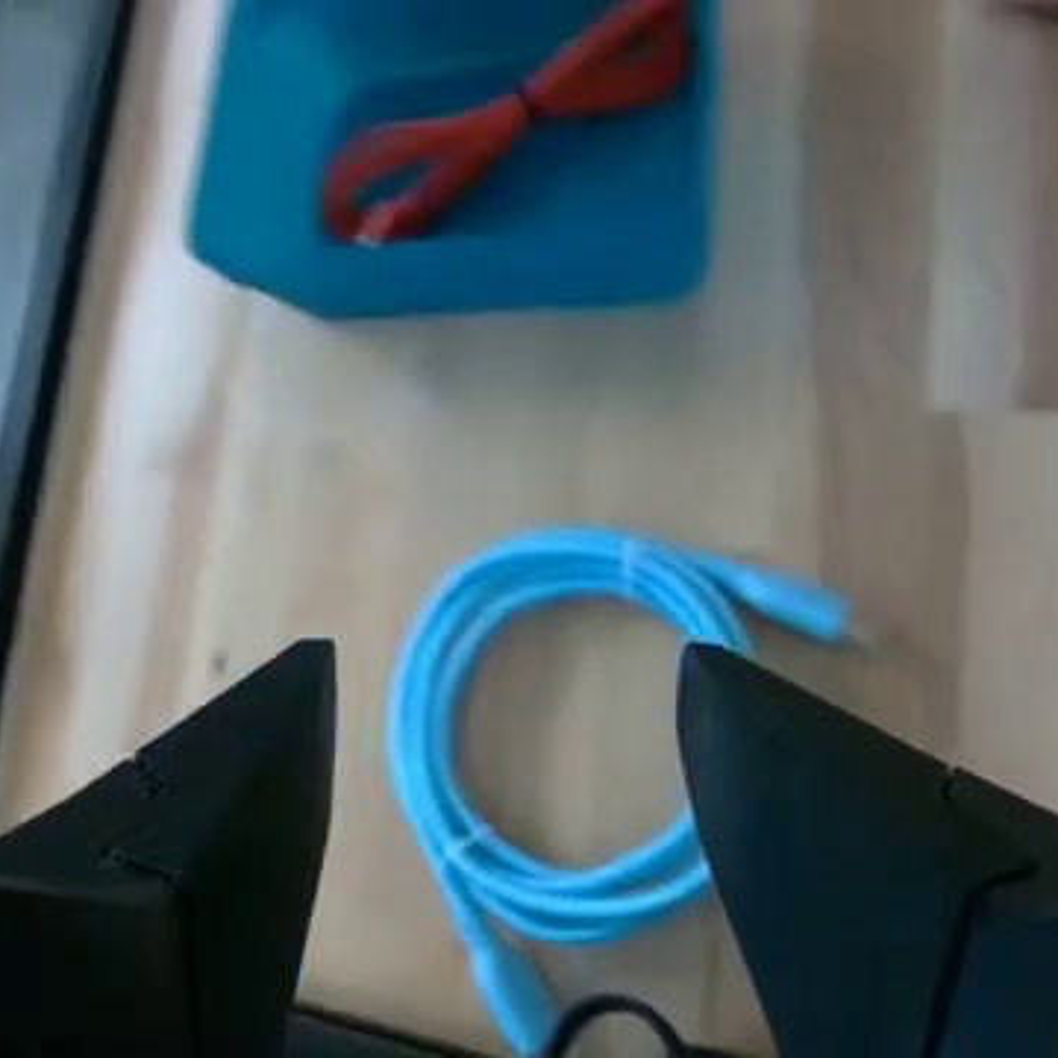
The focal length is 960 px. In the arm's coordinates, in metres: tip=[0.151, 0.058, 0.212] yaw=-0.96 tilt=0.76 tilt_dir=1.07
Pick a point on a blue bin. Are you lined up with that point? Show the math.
Blue bin: at (609, 195)
Going straight down, the gripper lands at: (732, 799)
Gap right in the picture ~ -0.021 m
Gap up in the picture ~ 0.225 m
Picture right, in the arm's axes = (cos(yaw), sin(yaw)) = (cos(-0.96), sin(-0.96)) = (0.574, -0.819)
Picture up, in the arm's axes = (-sin(yaw), cos(yaw)) = (0.819, 0.574)
Move = gap right * picture right + gap up * picture up = -0.021 * (0.574, -0.819) + 0.225 * (0.819, 0.574) = (0.172, 0.146) m
Goal = tip + move = (0.151, 0.058) + (0.172, 0.146) = (0.323, 0.204) m
Distance to move = sqrt(0.172**2 + 0.146**2) = 0.226 m
Lined up (within 0.02 m)? 0.226 >= 0.02, so no
